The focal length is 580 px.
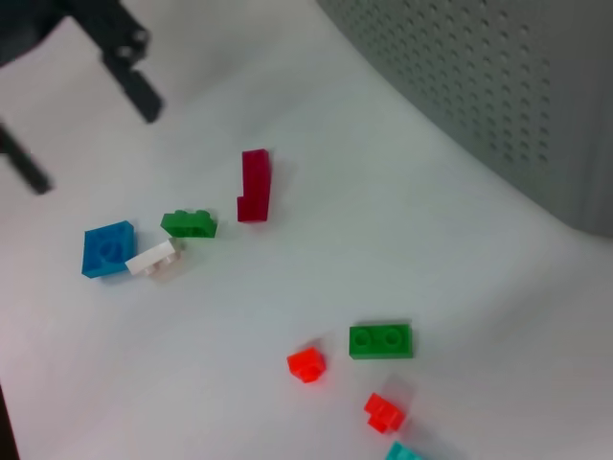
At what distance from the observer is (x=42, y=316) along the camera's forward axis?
390mm

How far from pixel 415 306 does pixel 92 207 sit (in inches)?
9.63

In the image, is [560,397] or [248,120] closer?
[560,397]

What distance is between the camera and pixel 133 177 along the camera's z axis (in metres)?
0.414

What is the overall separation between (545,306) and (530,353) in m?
0.024

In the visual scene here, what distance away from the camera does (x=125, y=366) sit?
35.2cm

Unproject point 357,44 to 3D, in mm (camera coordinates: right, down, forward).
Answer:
(28, -117, 364)

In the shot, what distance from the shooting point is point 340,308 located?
0.320 meters

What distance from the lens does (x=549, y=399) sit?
26.7 centimetres

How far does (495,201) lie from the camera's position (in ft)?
1.032

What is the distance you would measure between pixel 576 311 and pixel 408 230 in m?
0.094

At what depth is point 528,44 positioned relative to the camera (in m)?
0.205

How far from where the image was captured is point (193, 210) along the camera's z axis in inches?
15.10

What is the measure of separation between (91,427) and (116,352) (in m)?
0.045

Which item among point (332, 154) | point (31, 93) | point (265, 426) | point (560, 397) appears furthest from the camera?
point (31, 93)

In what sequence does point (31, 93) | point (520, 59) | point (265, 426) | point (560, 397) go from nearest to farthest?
point (520, 59) → point (560, 397) → point (265, 426) → point (31, 93)

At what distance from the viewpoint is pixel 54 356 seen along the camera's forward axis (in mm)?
374

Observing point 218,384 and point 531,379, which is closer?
point 531,379

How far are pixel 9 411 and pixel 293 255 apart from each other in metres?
0.206

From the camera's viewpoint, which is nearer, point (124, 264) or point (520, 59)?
point (520, 59)

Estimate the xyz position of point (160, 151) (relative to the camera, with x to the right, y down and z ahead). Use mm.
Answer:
(-108, -57, 416)

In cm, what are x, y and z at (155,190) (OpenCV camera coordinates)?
(-10.8, -2.9, 40.3)

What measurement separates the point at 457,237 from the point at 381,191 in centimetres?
5.4
